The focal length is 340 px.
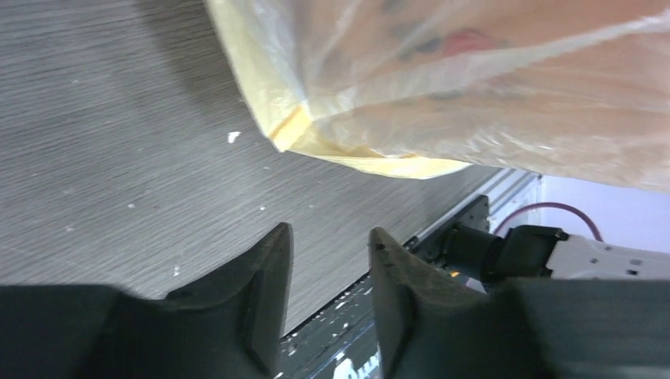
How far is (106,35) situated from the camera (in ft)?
0.64

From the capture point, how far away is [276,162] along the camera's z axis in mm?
283

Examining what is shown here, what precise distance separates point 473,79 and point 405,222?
311mm

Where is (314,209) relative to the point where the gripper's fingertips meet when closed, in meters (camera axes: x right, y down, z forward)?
(-0.017, -0.001, 0.167)

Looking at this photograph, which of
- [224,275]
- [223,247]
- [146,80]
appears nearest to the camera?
[224,275]

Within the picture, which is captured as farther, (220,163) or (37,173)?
(220,163)

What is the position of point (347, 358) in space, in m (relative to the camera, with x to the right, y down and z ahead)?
(0.014, 0.188, 0.383)

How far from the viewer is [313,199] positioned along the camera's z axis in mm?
314

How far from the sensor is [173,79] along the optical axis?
0.22m

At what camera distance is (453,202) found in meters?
0.47

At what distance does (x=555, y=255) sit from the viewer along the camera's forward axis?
0.34 meters

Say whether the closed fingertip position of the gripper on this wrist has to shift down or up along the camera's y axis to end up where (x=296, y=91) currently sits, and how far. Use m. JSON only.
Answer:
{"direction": "up", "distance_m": 0.068}

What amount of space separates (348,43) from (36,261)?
212 millimetres

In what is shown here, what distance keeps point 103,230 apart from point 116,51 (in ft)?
0.36

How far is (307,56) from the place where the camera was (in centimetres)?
15.2

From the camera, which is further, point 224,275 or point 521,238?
point 521,238

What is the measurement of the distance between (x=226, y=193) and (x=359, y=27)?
0.17m

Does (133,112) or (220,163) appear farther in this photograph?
(220,163)

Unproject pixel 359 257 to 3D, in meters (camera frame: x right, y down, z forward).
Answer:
(0.027, 0.071, 0.369)

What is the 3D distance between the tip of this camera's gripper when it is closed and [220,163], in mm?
138

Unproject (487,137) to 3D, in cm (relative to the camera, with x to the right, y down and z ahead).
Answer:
(5.7, -2.0, 12.8)

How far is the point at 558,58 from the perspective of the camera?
0.09 m

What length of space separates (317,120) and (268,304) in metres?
0.11

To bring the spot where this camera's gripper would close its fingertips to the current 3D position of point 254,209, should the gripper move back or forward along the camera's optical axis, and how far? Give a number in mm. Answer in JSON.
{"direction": "forward", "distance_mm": 128}

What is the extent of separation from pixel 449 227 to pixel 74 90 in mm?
416

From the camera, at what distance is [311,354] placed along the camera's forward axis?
349 mm

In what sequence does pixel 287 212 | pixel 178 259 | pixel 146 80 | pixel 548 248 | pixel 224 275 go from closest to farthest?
pixel 224 275, pixel 146 80, pixel 178 259, pixel 287 212, pixel 548 248
